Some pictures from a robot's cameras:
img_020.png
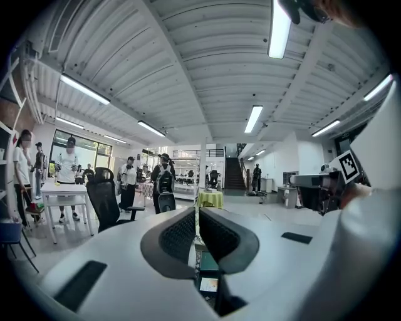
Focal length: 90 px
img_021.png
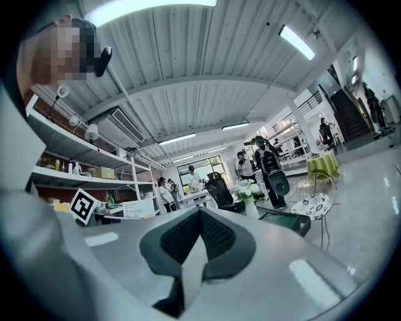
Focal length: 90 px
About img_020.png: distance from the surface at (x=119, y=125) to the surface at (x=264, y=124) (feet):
16.4
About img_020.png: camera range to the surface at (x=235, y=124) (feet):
9.9
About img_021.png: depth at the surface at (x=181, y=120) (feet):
8.5
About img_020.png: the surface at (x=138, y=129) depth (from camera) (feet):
11.1
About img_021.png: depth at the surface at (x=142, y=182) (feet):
6.7
